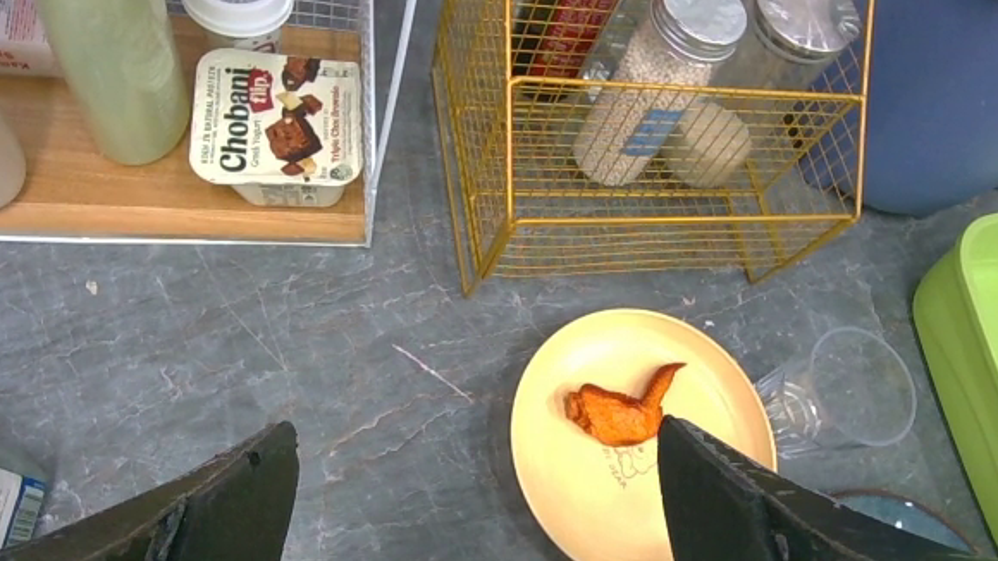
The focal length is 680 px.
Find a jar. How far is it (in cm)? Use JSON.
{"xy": [806, 19], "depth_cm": 40.5}
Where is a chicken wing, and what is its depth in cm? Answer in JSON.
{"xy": [615, 419], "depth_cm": 46.8}
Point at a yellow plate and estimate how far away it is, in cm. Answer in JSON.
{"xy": [591, 493], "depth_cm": 46.7}
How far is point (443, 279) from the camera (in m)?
0.50
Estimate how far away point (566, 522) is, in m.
0.45
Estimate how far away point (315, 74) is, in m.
0.47
